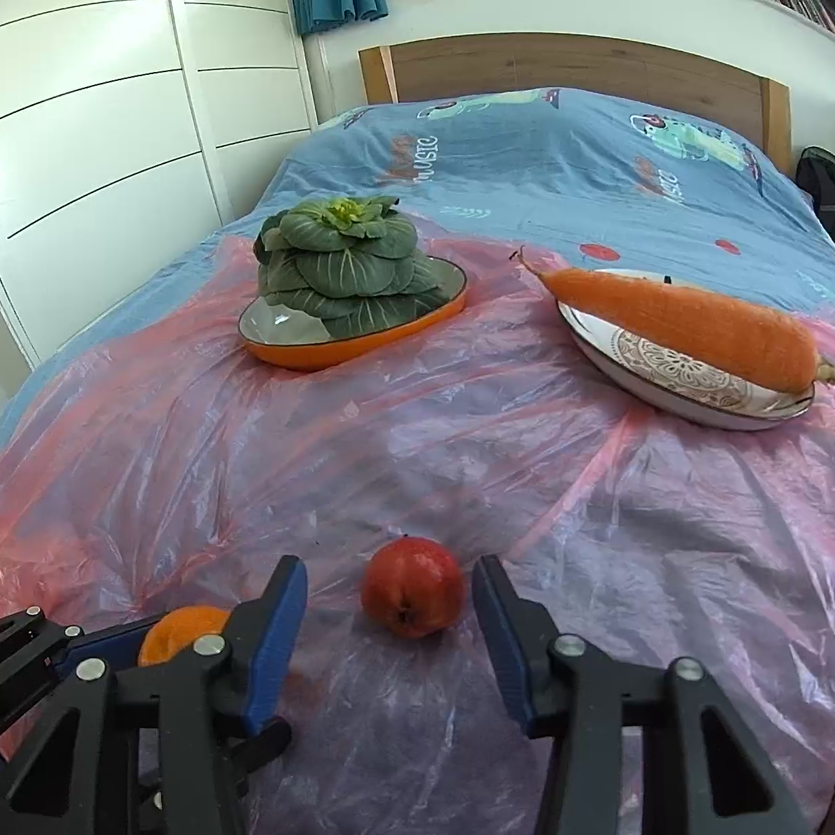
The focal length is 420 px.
Q1. The carrot is where the red fruit @ <412, 595> has to end up. Which way does it move, left or right?
A1. right

Q2. To get the orange oval dish @ <293, 353> over to the carrot, would it have to go right or left in the image?
A2. right

Q3. Is a gripper opening of 7 cm wide enough to fit around the red fruit @ <412, 595>?
A3. yes

Q4. To bring the red fruit @ <412, 595> over to the orange oval dish @ <293, 353>, does the robot need to move it down or up in the image?
A4. up

Q5. quick depth q: does the orange oval dish @ <293, 353> need to go farther from the cam or closer to the cam to get to the red fruit @ <412, 595>?
A5. closer

